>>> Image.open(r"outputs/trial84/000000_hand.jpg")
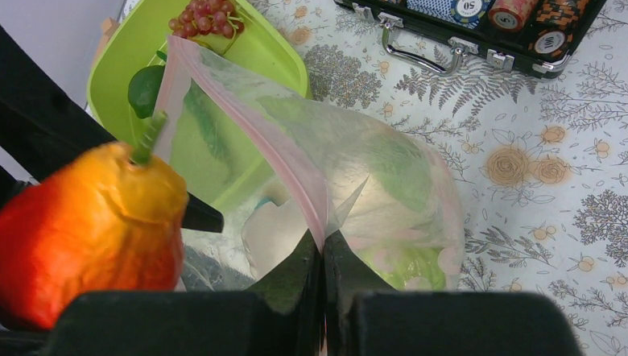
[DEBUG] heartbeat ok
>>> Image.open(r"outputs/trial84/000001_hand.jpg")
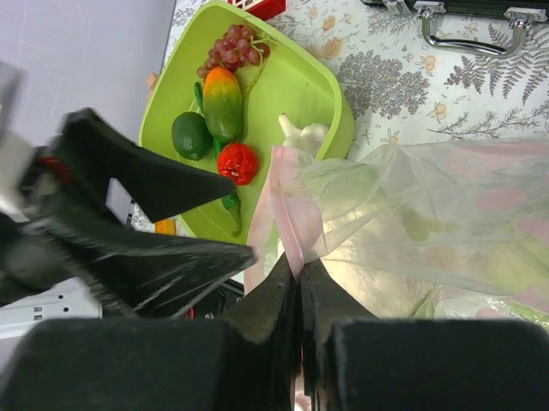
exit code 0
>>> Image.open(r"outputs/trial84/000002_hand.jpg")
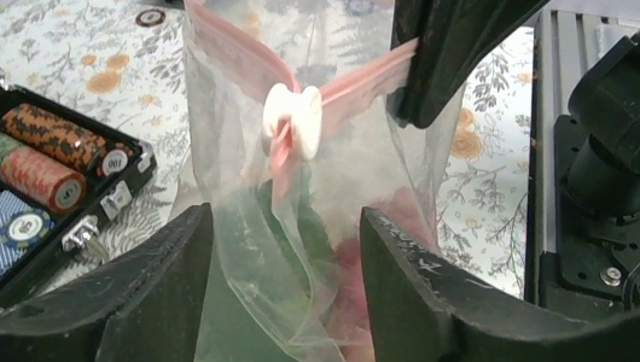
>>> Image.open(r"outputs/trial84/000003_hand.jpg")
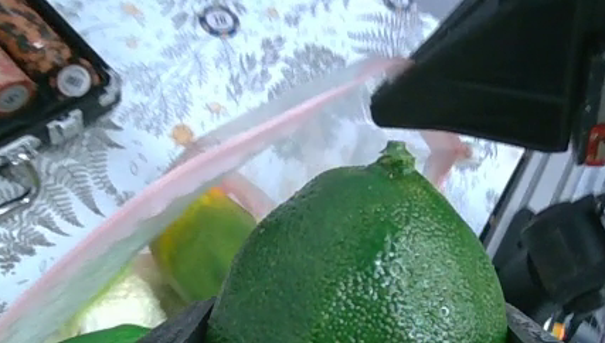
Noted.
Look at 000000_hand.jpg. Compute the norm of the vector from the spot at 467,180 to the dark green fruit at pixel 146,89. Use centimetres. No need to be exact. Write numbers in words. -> forty-seven centimetres
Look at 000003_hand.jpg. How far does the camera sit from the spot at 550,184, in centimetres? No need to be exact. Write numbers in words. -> sixty-five centimetres
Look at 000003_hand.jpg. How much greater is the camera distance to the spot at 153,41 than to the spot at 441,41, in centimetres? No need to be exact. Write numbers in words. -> thirty-seven centimetres
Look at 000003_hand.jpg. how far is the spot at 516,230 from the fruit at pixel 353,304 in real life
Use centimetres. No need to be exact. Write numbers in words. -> fifty-four centimetres
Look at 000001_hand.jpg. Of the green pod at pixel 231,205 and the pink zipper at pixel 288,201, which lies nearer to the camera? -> the pink zipper
